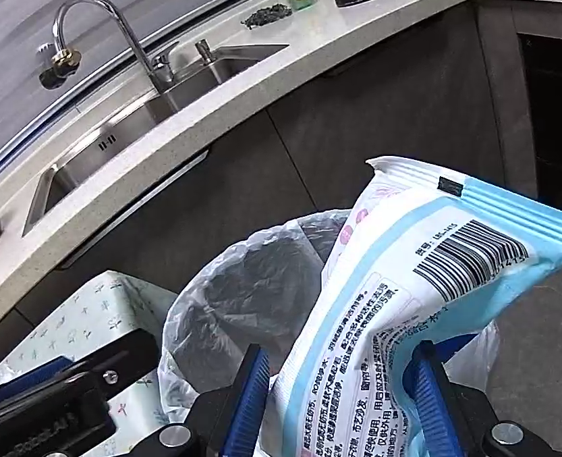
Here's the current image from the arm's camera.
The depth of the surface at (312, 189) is 735 mm.
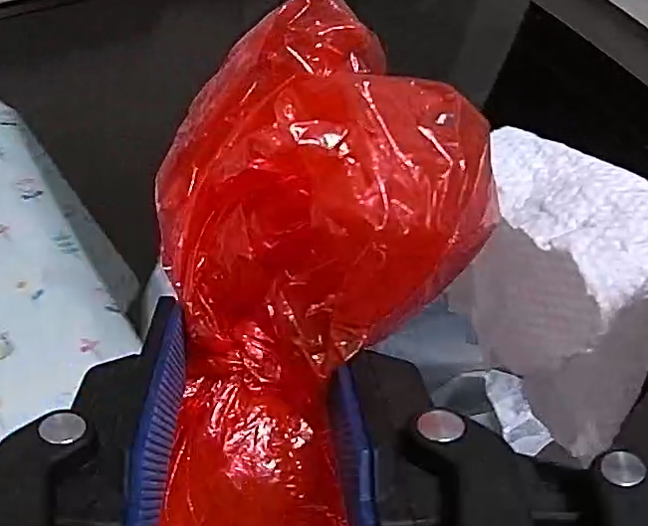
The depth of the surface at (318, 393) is 108 mm.
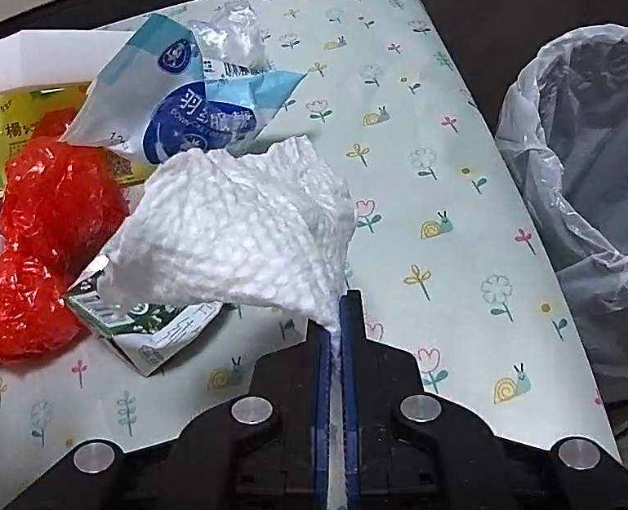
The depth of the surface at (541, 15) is 609 mm.
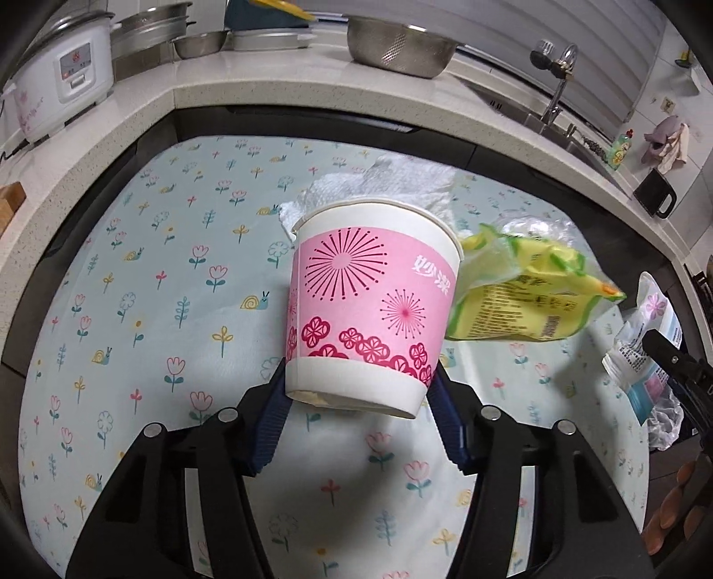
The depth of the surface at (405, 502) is 124 mm.
